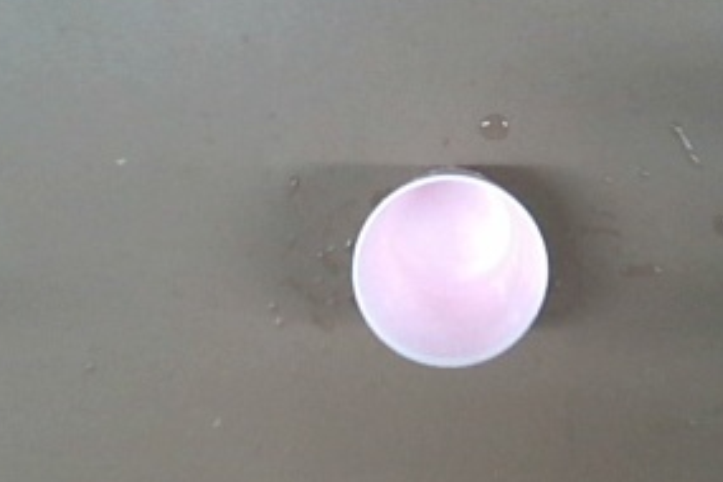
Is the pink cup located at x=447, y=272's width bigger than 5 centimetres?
yes
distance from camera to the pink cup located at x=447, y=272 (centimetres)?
about 44.1 centimetres
